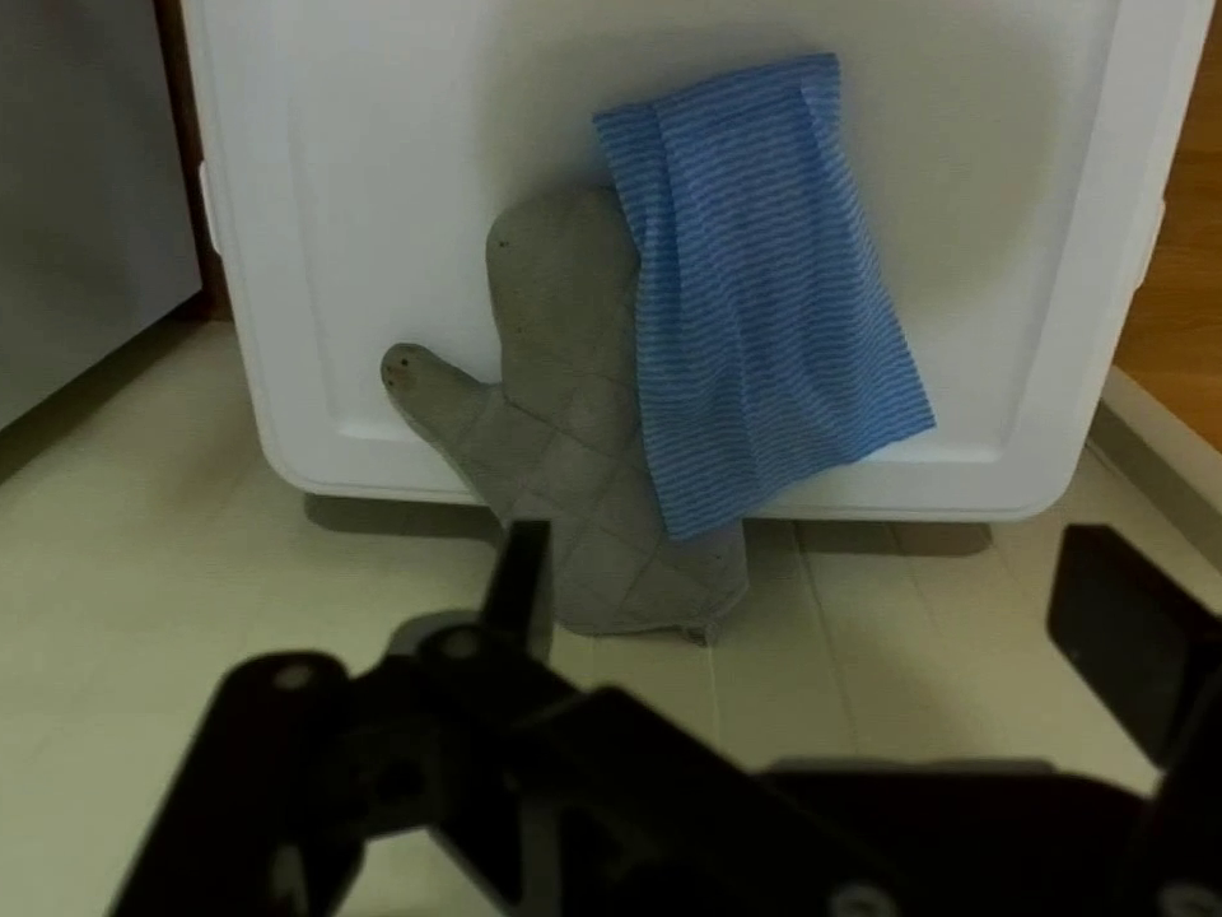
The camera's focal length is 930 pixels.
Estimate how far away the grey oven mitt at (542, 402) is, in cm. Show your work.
True size ≈ 27.3 cm
Opposite edges: (486, 257), (632, 633)
Size in the image = √((632 - 486)² + (633 - 257)²) = 403 px
Depth = focal length · true size / size in the image = 930 · 27.3 / 403 = 63.0 cm
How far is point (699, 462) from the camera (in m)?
0.59
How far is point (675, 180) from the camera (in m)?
0.53
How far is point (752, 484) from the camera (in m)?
0.61
